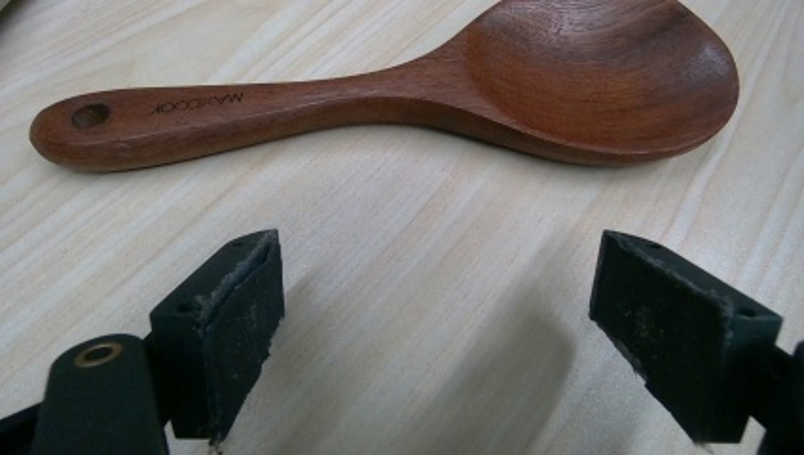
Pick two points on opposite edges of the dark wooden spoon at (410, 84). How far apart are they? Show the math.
Physical size ~ 18.6 cm
Endpoints: (142, 88), (737, 81)
Apparent size = sqrt((737 - 142)**2 + (88 - 81)**2) = 595 px
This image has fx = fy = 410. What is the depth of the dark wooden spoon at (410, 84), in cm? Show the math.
Distance = focal length * physical size / apparent size = 410 * 18.6 / 595 = 12.8 cm
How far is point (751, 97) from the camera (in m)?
0.150
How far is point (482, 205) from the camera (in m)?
0.124
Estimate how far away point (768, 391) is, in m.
0.061
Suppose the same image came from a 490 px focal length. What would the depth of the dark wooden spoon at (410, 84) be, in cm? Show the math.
Distance = focal length * physical size / apparent size = 490 * 18.6 / 595 = 15.3 cm
